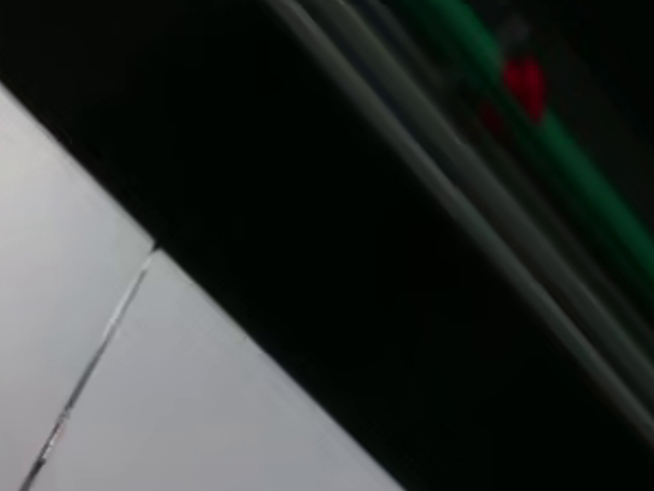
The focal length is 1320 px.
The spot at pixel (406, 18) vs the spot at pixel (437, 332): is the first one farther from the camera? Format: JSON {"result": false}
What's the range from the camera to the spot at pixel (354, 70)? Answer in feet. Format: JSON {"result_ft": 7.9}
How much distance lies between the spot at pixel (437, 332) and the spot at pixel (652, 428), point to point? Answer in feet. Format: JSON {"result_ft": 1.7}
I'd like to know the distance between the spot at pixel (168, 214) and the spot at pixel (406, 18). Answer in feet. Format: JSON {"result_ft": 2.2}
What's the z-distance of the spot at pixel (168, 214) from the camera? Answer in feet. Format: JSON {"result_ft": 9.2}
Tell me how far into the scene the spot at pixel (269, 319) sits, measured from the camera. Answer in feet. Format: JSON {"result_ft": 9.5}
